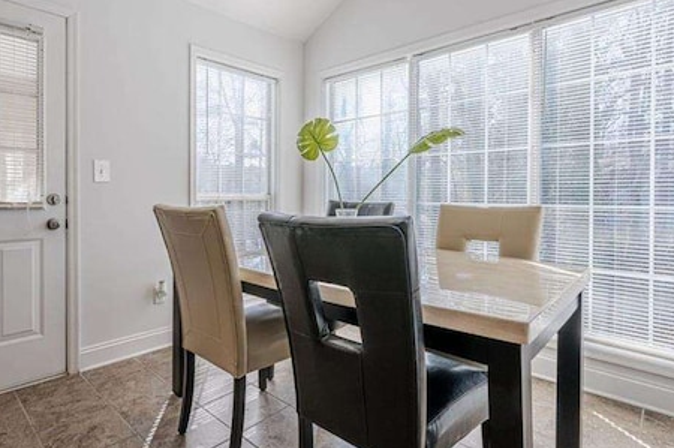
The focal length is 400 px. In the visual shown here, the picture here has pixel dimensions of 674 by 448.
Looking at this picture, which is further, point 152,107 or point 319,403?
point 152,107

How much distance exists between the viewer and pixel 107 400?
1985 mm

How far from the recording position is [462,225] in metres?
2.19

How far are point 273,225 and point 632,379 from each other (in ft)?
7.11

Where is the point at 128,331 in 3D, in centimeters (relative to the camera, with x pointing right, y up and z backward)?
(-135, -69, -251)

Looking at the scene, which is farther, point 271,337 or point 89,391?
point 89,391

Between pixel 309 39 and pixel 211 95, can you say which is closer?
pixel 211 95

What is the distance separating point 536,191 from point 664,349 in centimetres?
96

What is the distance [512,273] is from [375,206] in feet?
3.86

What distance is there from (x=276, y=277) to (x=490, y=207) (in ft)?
4.53

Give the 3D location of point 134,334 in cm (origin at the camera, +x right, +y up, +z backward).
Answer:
(-133, -71, -254)

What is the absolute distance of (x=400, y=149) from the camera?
3.14m

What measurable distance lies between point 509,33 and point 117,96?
2497 millimetres

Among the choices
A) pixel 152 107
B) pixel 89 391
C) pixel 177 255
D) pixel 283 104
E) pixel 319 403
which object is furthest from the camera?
pixel 283 104

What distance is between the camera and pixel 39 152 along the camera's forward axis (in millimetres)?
2037

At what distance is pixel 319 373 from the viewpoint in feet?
3.68

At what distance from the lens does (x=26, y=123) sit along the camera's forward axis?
198cm

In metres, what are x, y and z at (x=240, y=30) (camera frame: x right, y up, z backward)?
(-0.79, 1.57, -3.03)

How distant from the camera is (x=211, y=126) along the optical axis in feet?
9.68

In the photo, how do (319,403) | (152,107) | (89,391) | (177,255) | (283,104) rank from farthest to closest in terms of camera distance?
(283,104) → (152,107) → (89,391) → (177,255) → (319,403)

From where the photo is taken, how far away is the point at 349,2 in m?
3.27

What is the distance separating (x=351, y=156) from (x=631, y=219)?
1931 mm

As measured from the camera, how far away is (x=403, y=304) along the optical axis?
89 cm
